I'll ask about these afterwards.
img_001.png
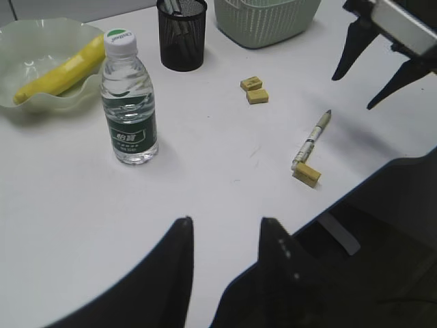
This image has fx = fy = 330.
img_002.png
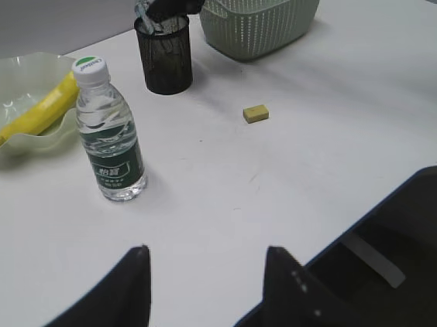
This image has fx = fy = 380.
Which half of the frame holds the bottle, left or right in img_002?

left

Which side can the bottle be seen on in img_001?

left

